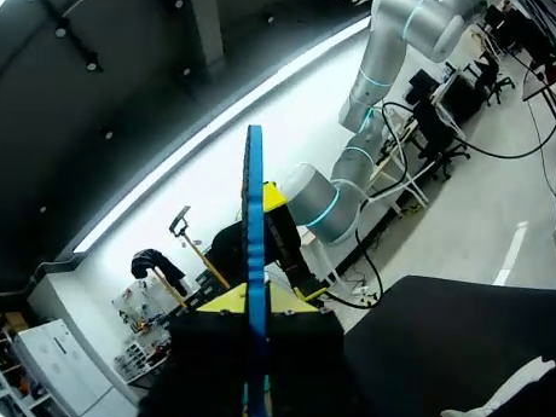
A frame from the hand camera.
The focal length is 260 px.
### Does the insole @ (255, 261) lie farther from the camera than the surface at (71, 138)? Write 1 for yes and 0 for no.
0

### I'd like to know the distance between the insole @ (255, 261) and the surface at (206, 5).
2.69m

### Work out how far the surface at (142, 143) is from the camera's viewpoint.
2.85m

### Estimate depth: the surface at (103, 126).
2.55m

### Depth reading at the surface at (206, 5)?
1.80m

